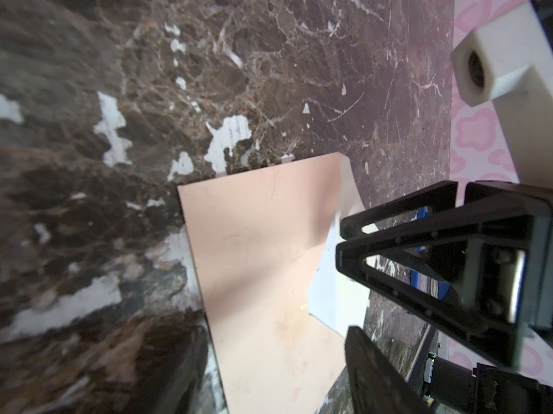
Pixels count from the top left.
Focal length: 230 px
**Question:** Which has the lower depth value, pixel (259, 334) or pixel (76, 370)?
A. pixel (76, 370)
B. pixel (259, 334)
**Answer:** A

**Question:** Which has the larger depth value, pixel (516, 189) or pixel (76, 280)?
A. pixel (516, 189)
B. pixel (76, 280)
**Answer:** A

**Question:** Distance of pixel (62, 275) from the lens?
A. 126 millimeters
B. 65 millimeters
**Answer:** B

